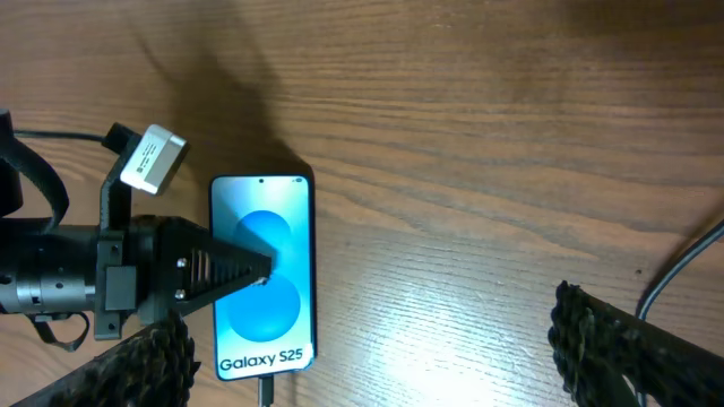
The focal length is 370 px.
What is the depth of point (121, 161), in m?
0.23
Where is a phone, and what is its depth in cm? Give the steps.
Position in the image: (263, 204)
Edges: (260, 175), (267, 374)
Span in pixels = sqrt((267 - 260)^2 + (374 - 175)^2) = 199 px
Actual span: about 15.4 cm
Depth = focal length * actual span / span in pixels = 370 * 15.4 / 199 = 28.6 cm
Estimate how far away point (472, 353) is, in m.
0.25
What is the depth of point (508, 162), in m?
0.23
